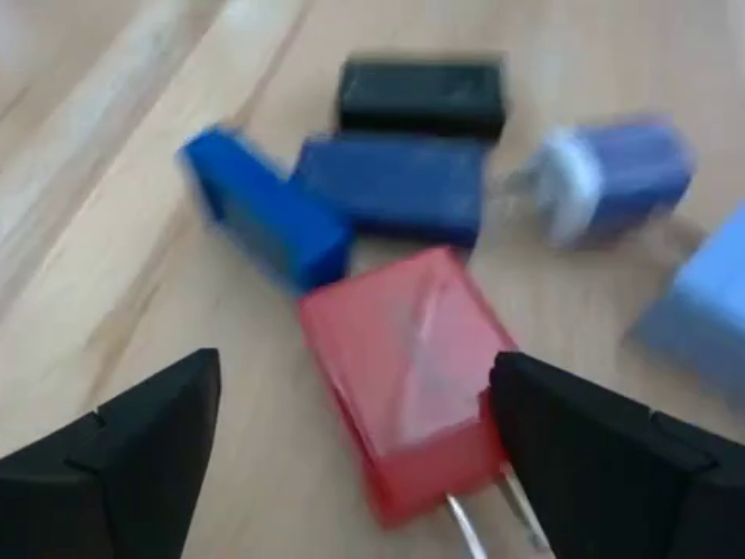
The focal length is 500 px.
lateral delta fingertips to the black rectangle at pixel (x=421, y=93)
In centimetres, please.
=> right 3.2 cm
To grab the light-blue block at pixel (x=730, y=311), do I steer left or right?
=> right
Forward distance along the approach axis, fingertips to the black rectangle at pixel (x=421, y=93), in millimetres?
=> 98 mm
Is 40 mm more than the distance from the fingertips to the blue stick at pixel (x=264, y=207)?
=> no
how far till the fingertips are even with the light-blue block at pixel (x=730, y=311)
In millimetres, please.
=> 8 mm
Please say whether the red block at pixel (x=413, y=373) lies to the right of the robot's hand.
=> yes
